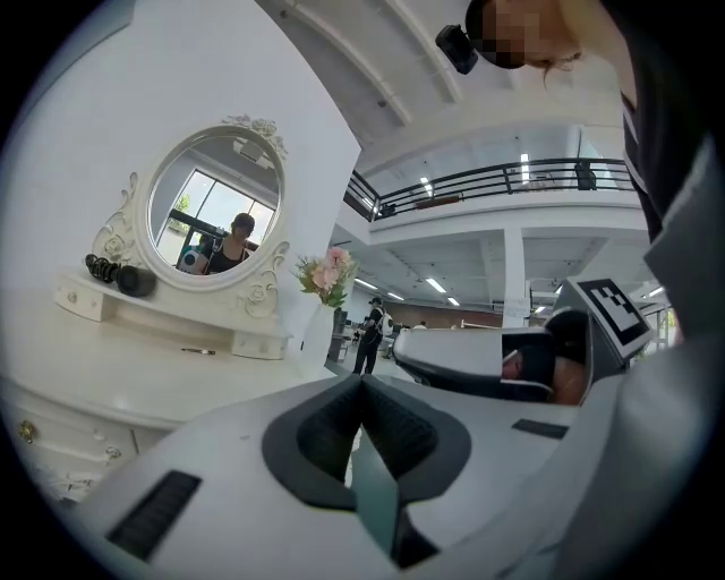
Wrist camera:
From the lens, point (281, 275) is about 60.7 centimeters away.
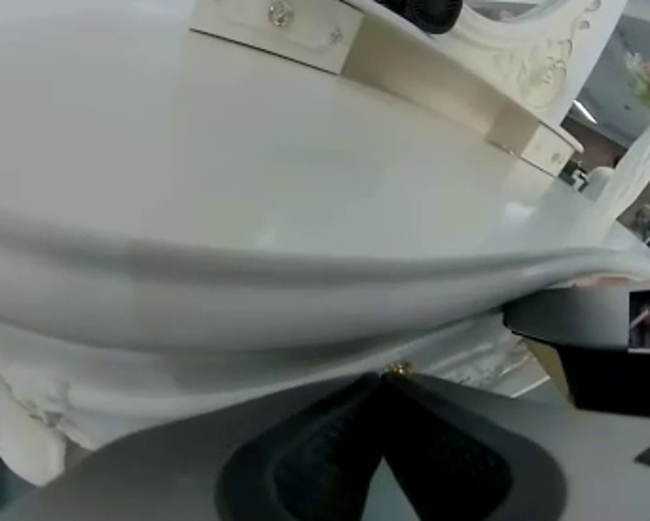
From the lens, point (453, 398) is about 8.5 centimeters away.
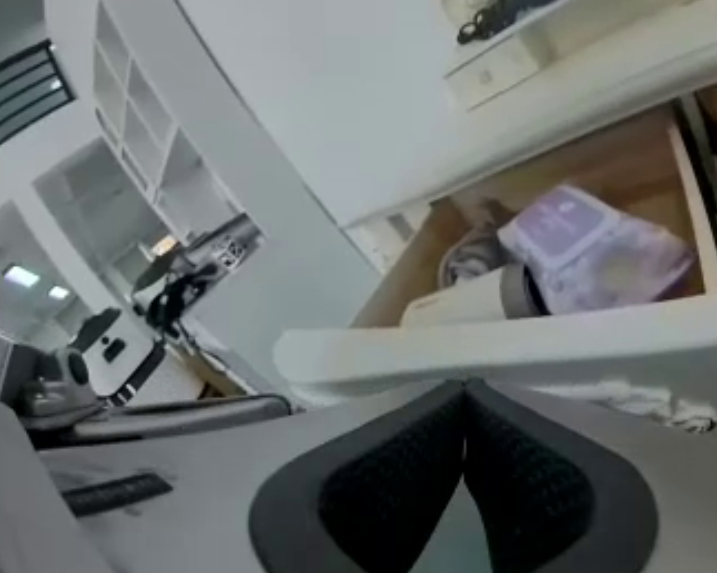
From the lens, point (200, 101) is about 106.0 centimeters away.
